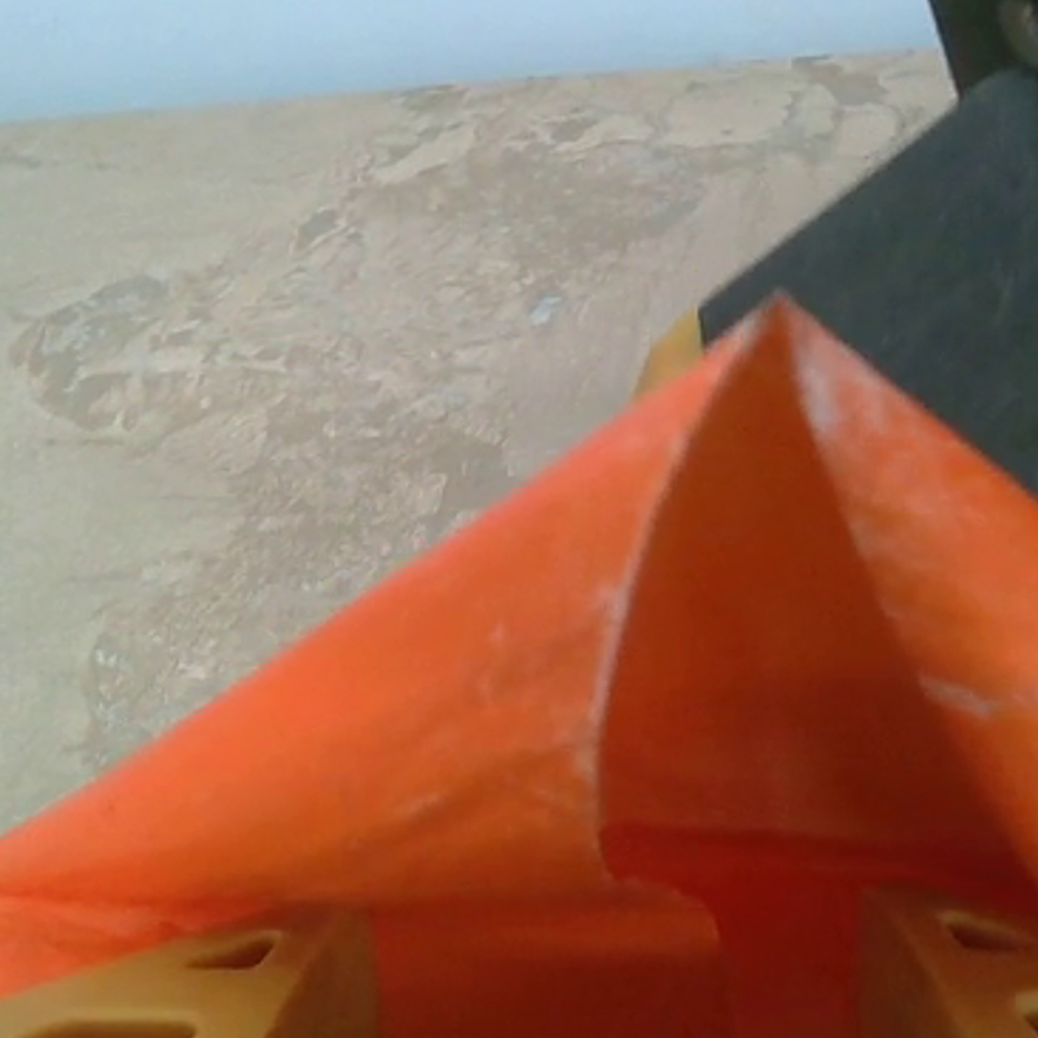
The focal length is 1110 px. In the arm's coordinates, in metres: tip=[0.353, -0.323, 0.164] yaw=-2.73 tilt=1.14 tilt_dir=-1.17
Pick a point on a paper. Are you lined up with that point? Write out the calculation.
Paper: at (409, 716)
Spot straight below the gripper: (604, 940)
Gap right in the image ≈ -0.015 m
Gap up in the image ≈ 0.005 m
Image right, in the arm's axes = (cos(yaw), sin(yaw)) = (cos(-2.73), sin(-2.73)) = (-0.916, -0.400)
Image up, in the arm's axes = (-sin(yaw), cos(yaw)) = (0.400, -0.916)
Move = gap right · image right + gap up · image up = -0.015 · (-0.916, -0.400) + 0.005 · (0.400, -0.916) = (0.016, 0.001) m
Goal = tip + move = (0.353, -0.323) + (0.016, 0.001) = (0.369, -0.322) m
Length of the move = √(0.016² + 0.001²) = 0.016 m
Lined up (within 0.02 m)? 0.016 < 0.02, so yes
